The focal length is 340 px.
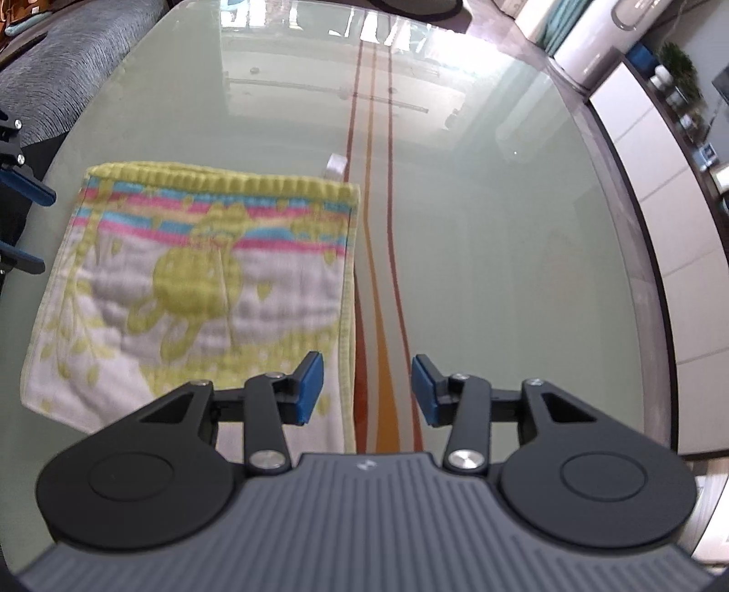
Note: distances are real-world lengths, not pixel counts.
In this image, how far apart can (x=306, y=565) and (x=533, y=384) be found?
0.255ft

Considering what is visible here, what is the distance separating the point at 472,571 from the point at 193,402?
0.07 meters

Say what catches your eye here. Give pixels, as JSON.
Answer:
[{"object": "grey sofa", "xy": [69, 64]}, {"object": "small white tag", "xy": [336, 164]}]

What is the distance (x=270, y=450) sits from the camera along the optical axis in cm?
6.2

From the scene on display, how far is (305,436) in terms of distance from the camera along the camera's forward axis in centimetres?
21.2

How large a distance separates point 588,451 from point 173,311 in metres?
0.23

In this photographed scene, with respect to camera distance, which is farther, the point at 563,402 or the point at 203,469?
the point at 563,402

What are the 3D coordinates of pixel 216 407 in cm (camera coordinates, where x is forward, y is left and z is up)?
(8.5, 4.3, -3.1)

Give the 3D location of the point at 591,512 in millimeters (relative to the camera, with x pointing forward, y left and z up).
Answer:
(38, -36, -36)

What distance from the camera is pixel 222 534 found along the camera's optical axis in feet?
0.12

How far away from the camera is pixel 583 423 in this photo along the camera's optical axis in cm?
6.3

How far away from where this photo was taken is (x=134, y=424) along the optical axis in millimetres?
60

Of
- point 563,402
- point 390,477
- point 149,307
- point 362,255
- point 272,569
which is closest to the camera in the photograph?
point 272,569

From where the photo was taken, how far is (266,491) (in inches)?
1.93

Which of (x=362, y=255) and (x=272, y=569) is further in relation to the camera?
(x=362, y=255)

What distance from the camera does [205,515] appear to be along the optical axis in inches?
1.62

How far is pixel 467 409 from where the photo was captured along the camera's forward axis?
0.08 meters
